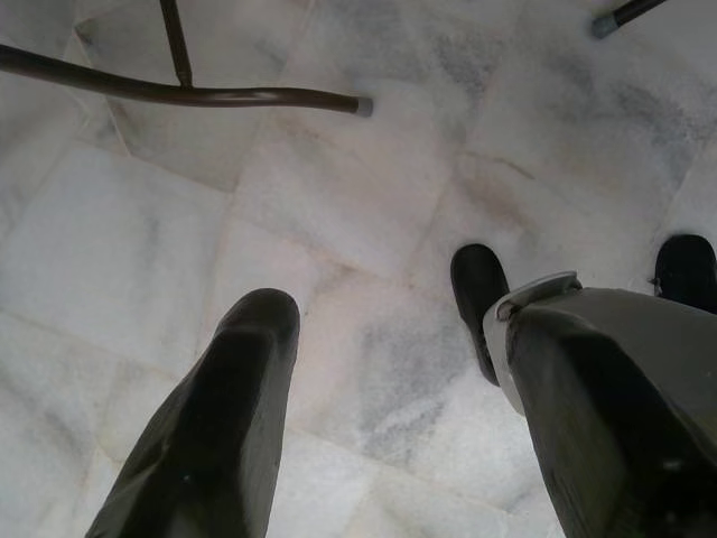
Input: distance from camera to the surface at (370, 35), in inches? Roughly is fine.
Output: 24in.
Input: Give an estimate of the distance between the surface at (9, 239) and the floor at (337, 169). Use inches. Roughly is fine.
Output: 19in.
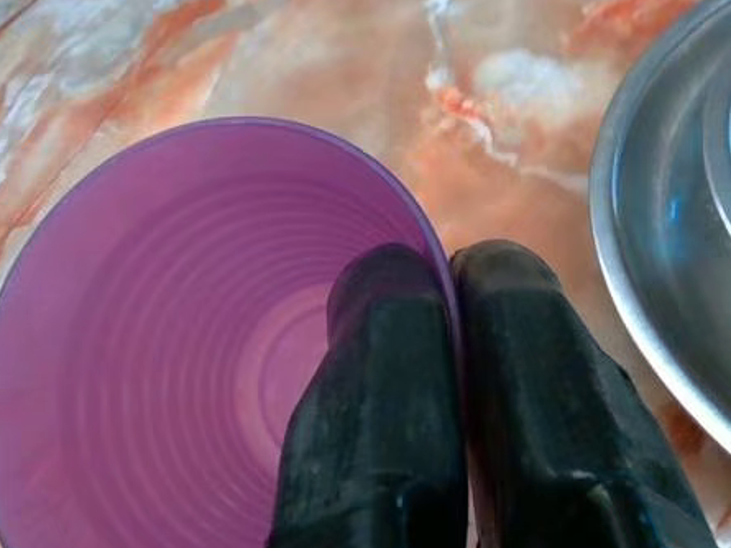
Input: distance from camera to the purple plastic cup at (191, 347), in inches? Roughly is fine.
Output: 6in.
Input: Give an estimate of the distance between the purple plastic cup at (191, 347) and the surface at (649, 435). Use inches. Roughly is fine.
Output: 4in.
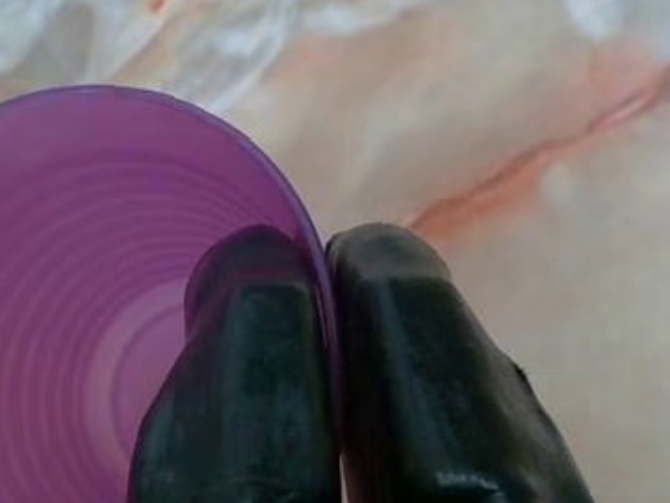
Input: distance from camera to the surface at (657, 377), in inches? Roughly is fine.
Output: 5in.
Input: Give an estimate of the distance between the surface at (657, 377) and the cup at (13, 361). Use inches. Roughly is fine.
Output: 4in.
